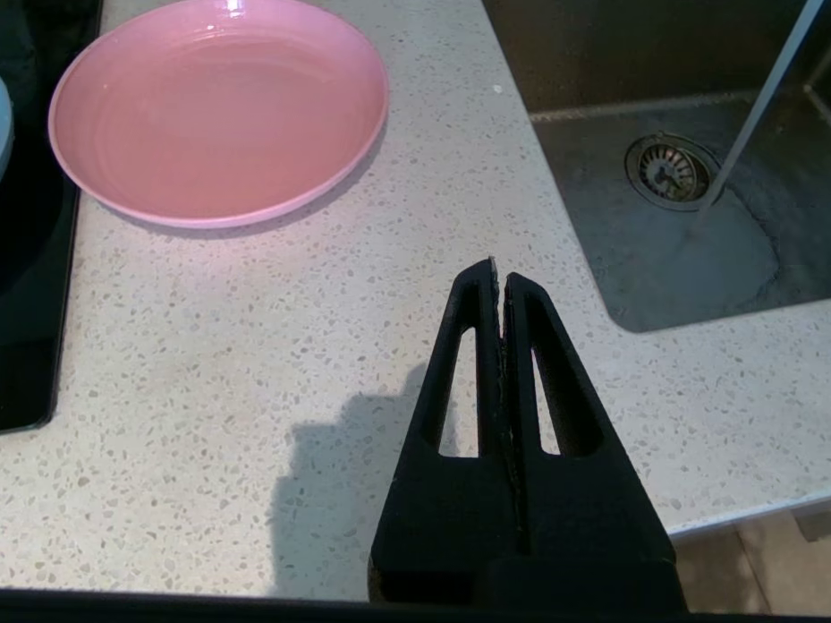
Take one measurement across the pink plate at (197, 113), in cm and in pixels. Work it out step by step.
Physical size ≈ 18.9 cm
Endpoints: (49, 128), (388, 94)
Apparent size = √((388 − 49)² + (128 − 94)²) = 341 px
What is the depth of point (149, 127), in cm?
34.9
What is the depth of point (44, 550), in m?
0.238
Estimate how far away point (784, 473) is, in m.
0.271
